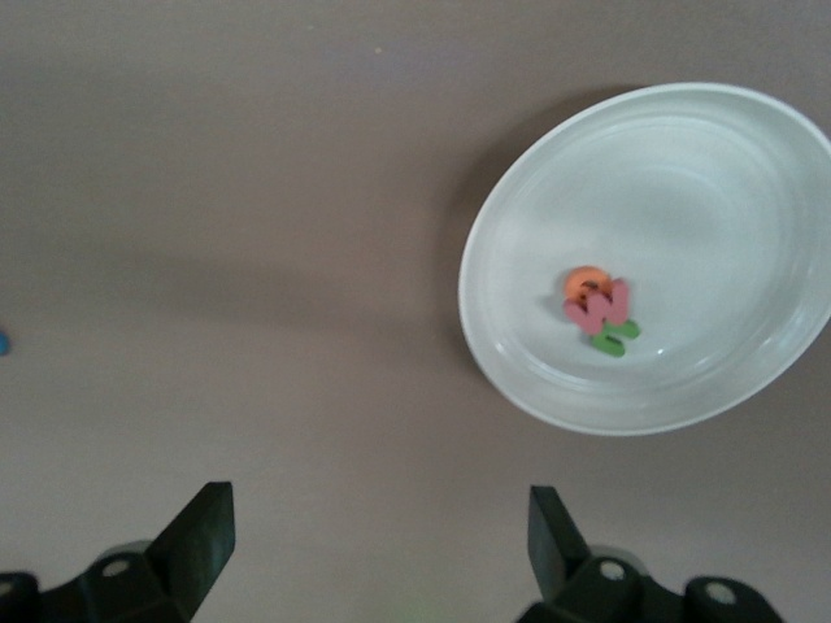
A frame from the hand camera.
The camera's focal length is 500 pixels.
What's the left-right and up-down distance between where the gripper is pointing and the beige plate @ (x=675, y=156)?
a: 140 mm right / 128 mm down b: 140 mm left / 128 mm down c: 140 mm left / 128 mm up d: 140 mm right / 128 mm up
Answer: d
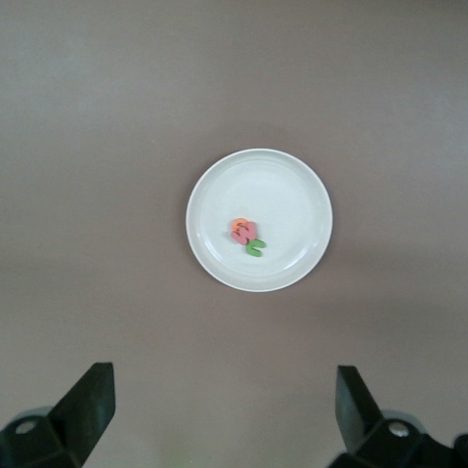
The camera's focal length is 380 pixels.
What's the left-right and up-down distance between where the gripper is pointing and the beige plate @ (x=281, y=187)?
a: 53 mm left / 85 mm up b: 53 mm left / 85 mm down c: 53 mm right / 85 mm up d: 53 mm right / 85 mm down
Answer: c
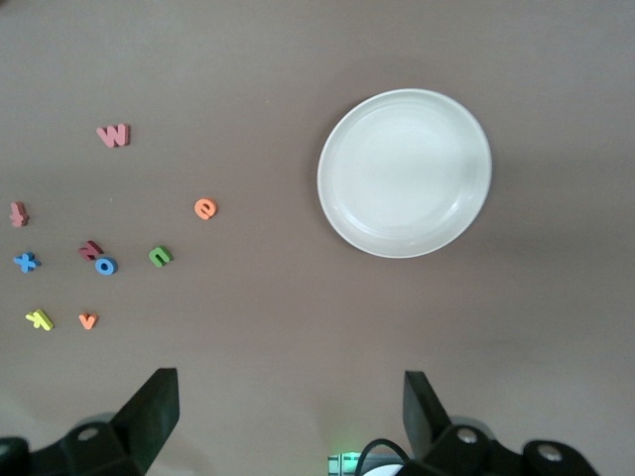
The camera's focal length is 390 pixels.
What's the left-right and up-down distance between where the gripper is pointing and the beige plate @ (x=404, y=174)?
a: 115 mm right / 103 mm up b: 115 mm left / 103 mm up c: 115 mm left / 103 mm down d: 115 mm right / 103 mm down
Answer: a
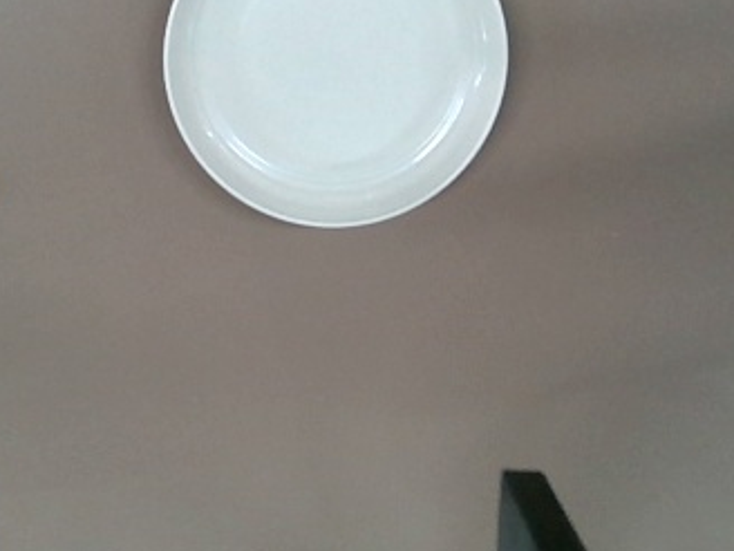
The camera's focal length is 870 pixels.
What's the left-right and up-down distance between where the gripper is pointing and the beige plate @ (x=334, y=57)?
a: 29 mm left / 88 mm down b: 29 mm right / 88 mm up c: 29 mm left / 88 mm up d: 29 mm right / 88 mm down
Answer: b
